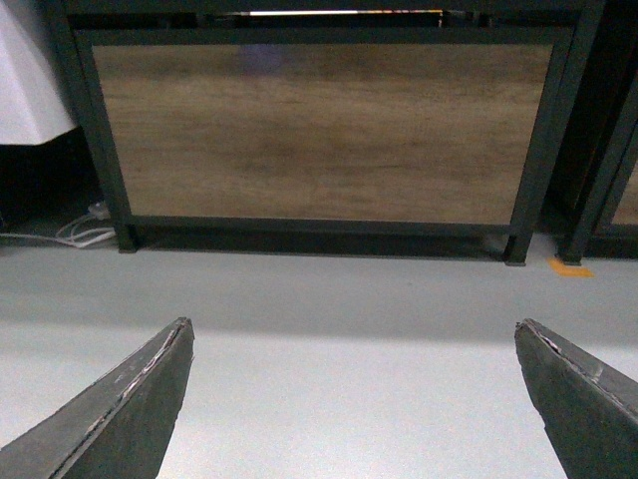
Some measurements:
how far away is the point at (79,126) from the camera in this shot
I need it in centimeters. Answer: 98.1
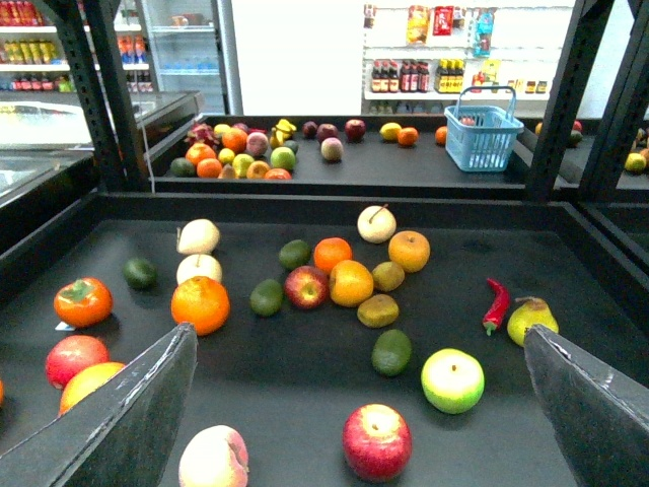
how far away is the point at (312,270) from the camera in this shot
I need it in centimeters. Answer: 76.0
